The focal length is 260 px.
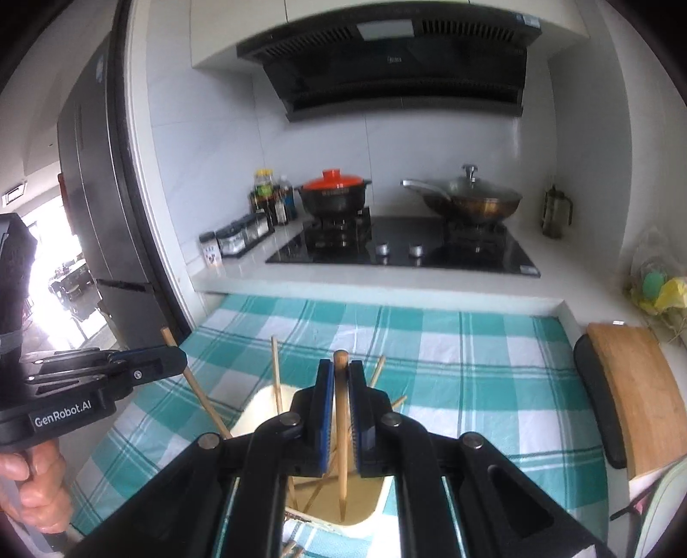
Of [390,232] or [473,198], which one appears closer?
[473,198]

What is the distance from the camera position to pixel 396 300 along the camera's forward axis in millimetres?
572

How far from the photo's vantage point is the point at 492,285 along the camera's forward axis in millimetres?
519

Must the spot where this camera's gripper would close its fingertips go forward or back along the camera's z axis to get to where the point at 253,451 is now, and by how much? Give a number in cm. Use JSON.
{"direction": "back", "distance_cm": 6.9}

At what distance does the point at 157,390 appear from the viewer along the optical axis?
439 mm

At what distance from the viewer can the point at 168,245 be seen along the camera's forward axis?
0.657 metres

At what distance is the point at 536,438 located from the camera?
267 millimetres

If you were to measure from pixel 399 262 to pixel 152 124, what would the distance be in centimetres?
82.0

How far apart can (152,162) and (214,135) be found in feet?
1.019

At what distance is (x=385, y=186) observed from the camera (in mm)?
993

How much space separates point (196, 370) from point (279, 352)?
0.192 meters

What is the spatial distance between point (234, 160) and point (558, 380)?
3.928 ft

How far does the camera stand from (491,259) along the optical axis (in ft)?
2.006

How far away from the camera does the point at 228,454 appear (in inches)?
2.55

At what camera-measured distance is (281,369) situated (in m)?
0.474

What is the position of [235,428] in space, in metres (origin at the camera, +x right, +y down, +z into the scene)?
(-0.109, 0.139, 0.239)

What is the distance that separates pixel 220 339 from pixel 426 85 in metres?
0.988

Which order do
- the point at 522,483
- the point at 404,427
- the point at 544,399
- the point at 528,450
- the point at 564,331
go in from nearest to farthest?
the point at 522,483 → the point at 404,427 → the point at 528,450 → the point at 544,399 → the point at 564,331

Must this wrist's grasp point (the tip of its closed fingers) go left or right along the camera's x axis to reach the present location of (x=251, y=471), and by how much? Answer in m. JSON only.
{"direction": "left", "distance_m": 0.023}

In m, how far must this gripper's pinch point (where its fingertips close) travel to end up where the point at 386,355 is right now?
0.361

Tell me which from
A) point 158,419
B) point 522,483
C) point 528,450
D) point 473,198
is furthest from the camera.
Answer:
point 473,198

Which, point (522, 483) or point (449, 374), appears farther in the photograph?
point (449, 374)

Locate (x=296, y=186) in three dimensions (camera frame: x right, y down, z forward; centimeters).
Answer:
(-19.3, -49.6, 109.7)

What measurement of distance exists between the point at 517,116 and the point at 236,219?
3.758 feet

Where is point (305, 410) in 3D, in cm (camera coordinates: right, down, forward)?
(-1.2, 4.0, 8.6)

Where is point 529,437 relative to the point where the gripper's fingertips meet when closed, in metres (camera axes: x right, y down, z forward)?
(0.281, 0.171, 0.143)

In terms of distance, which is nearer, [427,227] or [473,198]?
[473,198]
